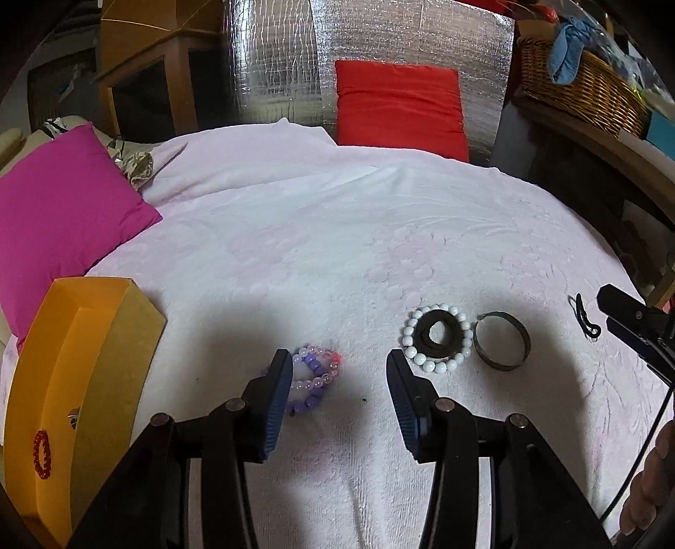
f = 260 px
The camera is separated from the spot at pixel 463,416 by 2.7 in.
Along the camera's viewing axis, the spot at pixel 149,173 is 15.9 in out.
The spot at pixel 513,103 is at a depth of 23.6 in.
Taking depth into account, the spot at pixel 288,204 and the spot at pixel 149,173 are 13.7 in apart.
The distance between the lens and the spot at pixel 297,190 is 15.9 in.
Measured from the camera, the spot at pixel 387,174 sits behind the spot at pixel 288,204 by 3.2 in.
